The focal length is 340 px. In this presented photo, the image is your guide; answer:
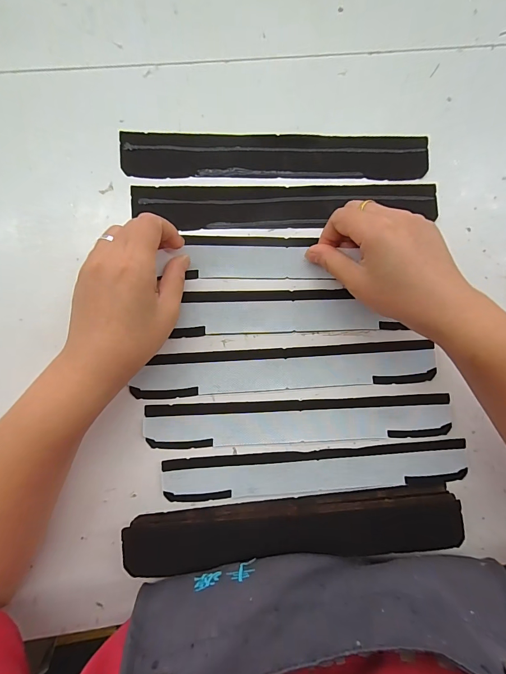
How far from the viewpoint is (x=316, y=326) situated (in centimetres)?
29.2

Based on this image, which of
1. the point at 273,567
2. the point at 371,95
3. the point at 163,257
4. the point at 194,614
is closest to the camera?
the point at 194,614

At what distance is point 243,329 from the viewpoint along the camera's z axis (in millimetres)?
289

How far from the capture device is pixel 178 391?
0.285 m

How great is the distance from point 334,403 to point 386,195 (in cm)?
18.7

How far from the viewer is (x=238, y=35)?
28.1 cm

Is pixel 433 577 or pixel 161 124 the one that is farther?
pixel 161 124

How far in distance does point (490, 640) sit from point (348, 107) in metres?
0.374

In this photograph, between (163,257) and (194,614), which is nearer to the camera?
(194,614)

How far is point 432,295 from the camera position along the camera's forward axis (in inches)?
8.56

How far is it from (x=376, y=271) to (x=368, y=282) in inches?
0.43

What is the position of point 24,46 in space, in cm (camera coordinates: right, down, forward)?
(-18.3, -23.3, 27.0)

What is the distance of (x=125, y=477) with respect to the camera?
0.924 ft

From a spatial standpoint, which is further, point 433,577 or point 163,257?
point 163,257

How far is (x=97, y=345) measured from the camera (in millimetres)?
214

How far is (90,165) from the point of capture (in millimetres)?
276

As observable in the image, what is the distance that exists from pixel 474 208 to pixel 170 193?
0.267 m

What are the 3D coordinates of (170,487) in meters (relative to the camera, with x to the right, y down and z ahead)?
(-0.069, 0.126, 0.281)

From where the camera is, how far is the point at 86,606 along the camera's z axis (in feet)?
0.908

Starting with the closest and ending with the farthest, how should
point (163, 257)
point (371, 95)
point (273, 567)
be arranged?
point (273, 567), point (163, 257), point (371, 95)

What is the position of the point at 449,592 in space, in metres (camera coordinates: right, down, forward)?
(0.114, 0.148, 0.195)

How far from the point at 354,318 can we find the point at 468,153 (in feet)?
0.578

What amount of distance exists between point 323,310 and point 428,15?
27.0 cm
